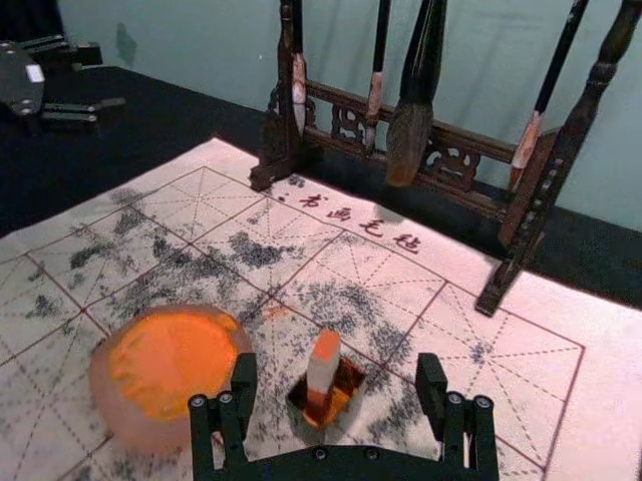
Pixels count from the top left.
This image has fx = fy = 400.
Let me know the depth of the block @ (322, 373). Answer in centimeters. A rough figure will do. Answer in JSON.
Answer: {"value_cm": 18}
Report the point-to-point distance between the spot at (345, 85) and the block @ (322, 373). Answer in centimeters. A rough figure will do. Answer in JSON.
Answer: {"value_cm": 39}
So is the spot at (373, 40) further from the camera than 26 centimeters, would you say? Answer in JSON.
Answer: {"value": true}
depth from camera for the spot at (238, 187)
Answer in centimeters. A rough figure will do. Answer in JSON.
Answer: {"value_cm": 42}
How far does the spot at (437, 277) lie from the point of view of this shot? Answer in centimeters. A rough figure will do. Answer in JSON.
Answer: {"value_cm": 32}
How far into the scene is the spot at (212, 142), counting from the camera? Answer in centimeters. A rough figure will do. Answer in JSON.
Answer: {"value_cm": 50}
which is nearer, the spot at (345, 85) or the spot at (249, 268)
Answer in JSON.
Answer: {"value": "spot at (249, 268)"}
Tell me the distance between the camera and the spot at (248, 188). Answer in centimeters. A rough figure will do. Answer in JSON.
Answer: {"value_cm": 42}
